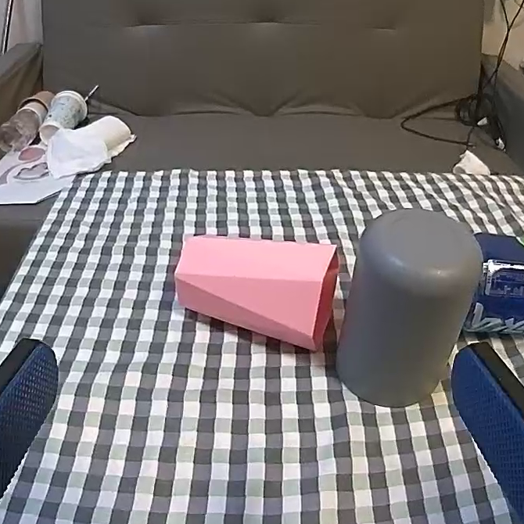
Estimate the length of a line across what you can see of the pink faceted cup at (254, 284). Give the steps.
Physical size ≈ 5.7 cm
Edge pixels: (250, 331), (259, 239)
Size in the image = √((259 − 250)² + (331 − 239)²) = 92 px
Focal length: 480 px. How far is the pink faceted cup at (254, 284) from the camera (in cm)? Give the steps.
Depth = focal length × physical size / size in the image = 480 × 5.7 / 92 = 29.7 cm
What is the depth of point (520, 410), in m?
0.081
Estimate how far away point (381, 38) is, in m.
1.131
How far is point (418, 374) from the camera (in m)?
0.247
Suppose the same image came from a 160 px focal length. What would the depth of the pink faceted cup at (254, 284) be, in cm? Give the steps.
Depth = focal length × physical size / size in the image = 160 × 5.7 / 92 = 9.9 cm
